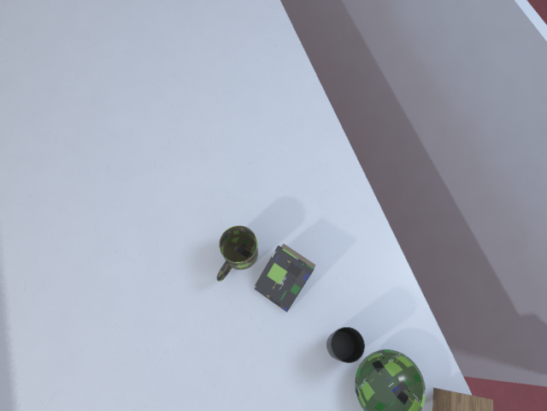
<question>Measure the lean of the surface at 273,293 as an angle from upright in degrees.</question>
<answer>54 degrees</answer>
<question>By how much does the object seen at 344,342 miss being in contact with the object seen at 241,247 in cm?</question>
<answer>21 cm</answer>
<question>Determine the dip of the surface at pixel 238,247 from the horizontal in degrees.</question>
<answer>0 degrees</answer>
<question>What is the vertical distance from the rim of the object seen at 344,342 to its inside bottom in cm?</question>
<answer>8 cm</answer>
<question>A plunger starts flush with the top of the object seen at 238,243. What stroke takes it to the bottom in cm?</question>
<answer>7 cm</answer>
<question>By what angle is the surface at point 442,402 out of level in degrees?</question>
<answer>90 degrees</answer>
